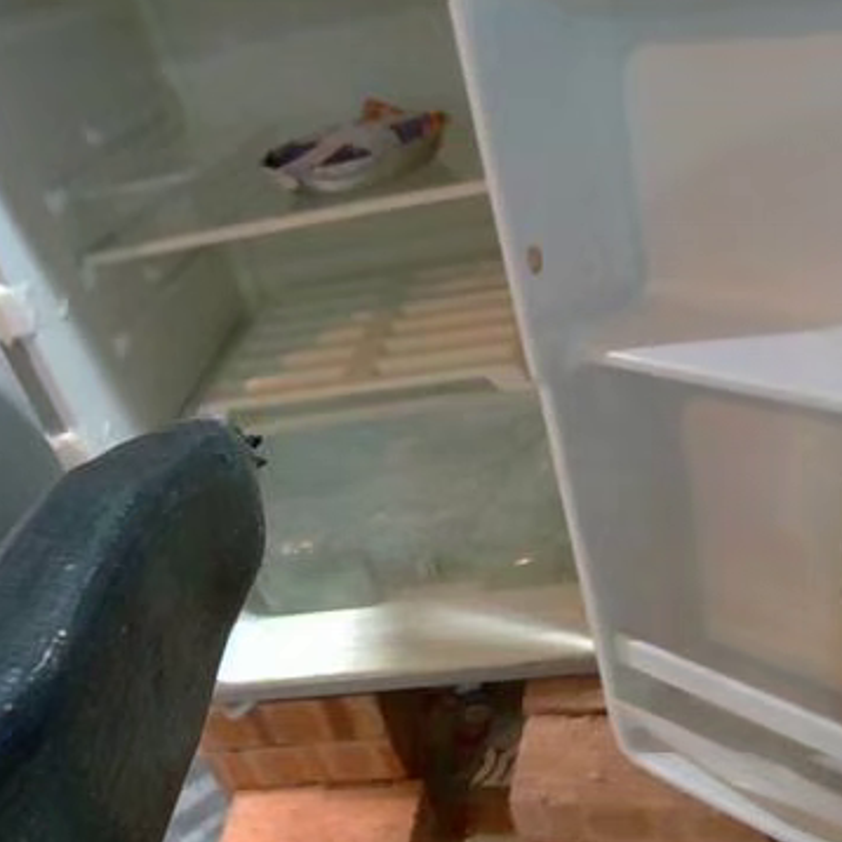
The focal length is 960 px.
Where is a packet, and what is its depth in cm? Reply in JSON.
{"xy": [356, 142], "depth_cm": 79.2}
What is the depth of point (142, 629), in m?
0.07
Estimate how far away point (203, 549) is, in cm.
8.5
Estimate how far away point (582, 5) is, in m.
0.45
